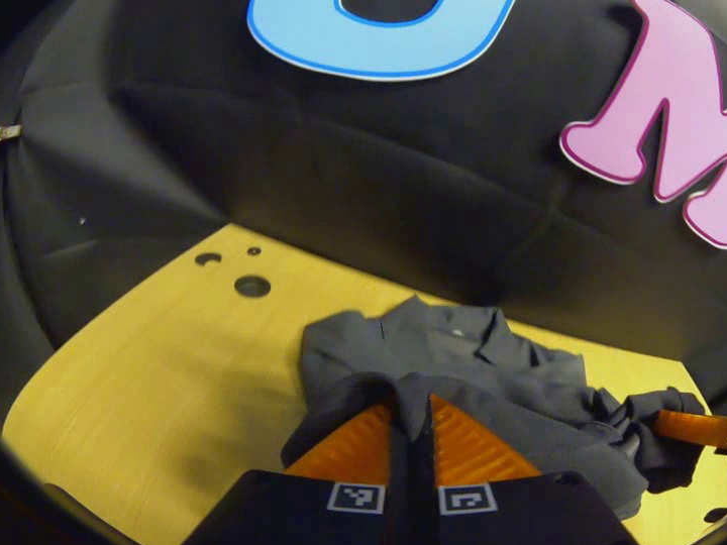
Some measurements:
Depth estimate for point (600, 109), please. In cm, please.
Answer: 22.8 cm
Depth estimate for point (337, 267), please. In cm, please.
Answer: 55.9 cm
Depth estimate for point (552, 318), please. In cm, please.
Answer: 47.4 cm
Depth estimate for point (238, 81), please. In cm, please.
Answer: 32.5 cm
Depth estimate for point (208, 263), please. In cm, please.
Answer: 48.8 cm
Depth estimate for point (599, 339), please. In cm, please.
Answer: 47.6 cm
